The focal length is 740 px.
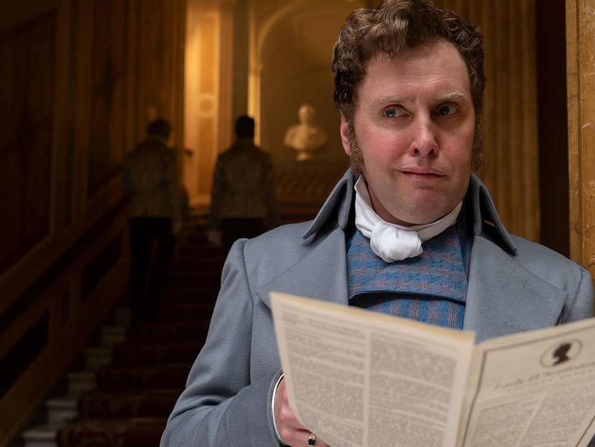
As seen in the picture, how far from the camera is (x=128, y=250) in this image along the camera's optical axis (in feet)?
24.1

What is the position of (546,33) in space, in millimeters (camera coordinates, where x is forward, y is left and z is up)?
(4003, -1371, 1045)

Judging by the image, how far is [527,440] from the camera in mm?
915

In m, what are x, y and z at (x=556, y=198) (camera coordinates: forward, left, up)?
(3.75, -1.34, 0.13)

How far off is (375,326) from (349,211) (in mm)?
740

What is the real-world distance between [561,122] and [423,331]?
3.38 metres

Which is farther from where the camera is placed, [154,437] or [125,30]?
[125,30]

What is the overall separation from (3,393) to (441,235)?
13.1 ft

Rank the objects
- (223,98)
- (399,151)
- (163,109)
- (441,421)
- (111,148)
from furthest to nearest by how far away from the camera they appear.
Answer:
1. (223,98)
2. (163,109)
3. (111,148)
4. (399,151)
5. (441,421)

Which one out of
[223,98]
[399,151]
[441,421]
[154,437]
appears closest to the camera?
[441,421]

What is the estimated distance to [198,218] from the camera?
9.64 meters

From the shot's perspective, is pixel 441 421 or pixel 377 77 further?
pixel 377 77

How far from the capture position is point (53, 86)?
5635mm

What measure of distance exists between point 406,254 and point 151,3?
302 inches

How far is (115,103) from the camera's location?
23.5ft

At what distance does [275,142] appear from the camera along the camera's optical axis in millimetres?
13756

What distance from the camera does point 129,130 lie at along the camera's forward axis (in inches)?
300

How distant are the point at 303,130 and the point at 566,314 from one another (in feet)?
39.7

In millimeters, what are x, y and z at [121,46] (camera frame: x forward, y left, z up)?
(7340, 1715, 1721)

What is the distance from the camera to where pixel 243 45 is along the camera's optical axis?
1321 centimetres

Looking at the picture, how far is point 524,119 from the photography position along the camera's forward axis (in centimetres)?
389

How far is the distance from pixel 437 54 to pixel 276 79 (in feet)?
41.9

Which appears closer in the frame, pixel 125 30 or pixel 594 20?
pixel 594 20
